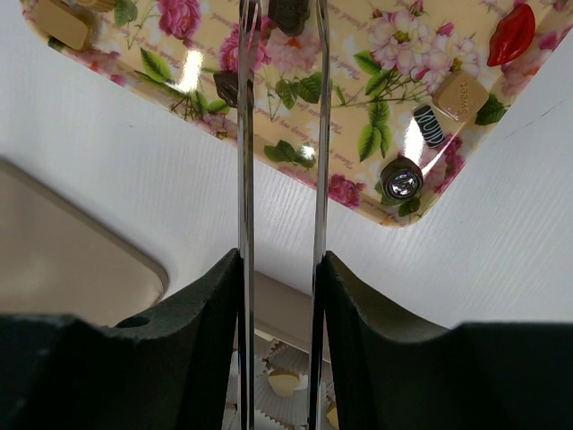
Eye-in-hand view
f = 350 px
Could the gripper sweep through the whole right half of the photo and hit the part of the tray at (162, 48)? No.
In a vertically flipped version of this photo, is the tray at (162, 48) on the left or right? Left.
